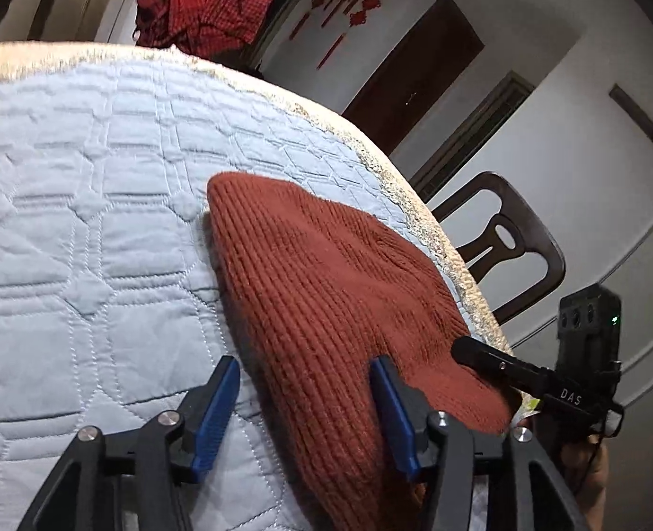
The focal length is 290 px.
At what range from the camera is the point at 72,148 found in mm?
132

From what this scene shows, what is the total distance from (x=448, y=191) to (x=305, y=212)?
1.516 m

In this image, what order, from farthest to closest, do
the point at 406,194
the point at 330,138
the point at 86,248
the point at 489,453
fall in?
the point at 406,194 → the point at 330,138 → the point at 86,248 → the point at 489,453

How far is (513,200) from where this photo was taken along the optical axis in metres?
0.693

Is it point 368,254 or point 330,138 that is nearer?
point 368,254

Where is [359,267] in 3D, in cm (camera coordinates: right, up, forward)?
(2.0, -0.1, 17.5)

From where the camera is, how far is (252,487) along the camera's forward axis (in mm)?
89

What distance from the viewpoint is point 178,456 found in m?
0.060

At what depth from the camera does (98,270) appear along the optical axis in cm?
10.6

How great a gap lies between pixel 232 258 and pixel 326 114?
49.9cm

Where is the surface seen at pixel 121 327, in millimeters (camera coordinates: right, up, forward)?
(-86, -25, 99)

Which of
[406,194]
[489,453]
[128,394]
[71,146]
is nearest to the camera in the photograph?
[489,453]

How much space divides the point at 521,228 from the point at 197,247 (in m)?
0.814

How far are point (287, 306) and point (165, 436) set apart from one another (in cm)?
7.3

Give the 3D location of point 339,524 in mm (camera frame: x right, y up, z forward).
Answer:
(8, -100, 80)

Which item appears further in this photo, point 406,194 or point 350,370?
point 406,194

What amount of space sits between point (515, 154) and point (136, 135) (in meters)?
1.580

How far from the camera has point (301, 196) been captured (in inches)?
7.55

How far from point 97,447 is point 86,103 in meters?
0.280

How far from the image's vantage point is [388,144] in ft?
9.512

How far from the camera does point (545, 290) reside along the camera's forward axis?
58.5 centimetres

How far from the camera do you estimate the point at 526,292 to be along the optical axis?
24.33 inches

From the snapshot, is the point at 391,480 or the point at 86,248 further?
the point at 86,248
